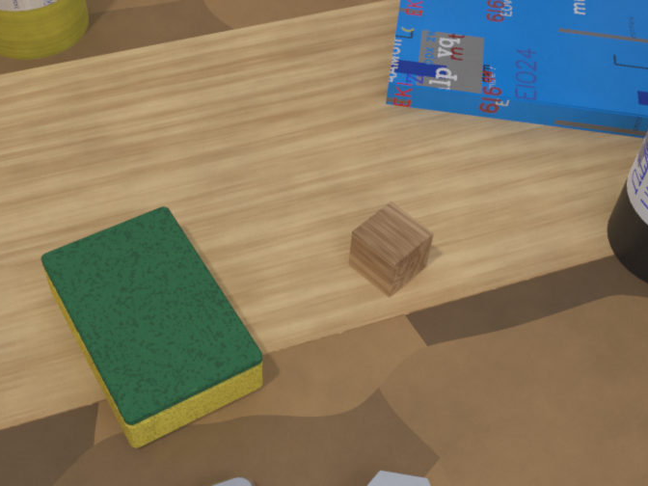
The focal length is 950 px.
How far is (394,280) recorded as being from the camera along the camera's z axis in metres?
0.518

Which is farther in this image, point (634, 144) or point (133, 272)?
point (634, 144)

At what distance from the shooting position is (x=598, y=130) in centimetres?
61.8

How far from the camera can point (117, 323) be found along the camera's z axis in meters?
0.474

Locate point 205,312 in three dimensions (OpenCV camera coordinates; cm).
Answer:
(-6.0, 3.5, 48.0)

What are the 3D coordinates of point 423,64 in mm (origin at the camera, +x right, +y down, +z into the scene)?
(66, -117, 623)

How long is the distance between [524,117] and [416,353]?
196 millimetres

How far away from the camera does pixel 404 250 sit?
20.08 inches

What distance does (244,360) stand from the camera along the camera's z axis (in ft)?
1.523

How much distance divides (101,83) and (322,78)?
146 mm

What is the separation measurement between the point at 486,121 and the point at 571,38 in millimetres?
91

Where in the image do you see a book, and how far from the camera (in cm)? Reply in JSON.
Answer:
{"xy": [540, 60], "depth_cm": 63.2}

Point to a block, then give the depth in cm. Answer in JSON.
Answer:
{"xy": [390, 249], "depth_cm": 51.0}

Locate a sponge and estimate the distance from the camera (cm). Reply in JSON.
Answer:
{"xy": [152, 325], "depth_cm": 47.4}

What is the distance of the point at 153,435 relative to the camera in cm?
46.3

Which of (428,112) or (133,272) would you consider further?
(428,112)

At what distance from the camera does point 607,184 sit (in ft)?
1.937

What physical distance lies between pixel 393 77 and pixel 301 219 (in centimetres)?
12.2

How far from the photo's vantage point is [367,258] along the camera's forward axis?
521 mm
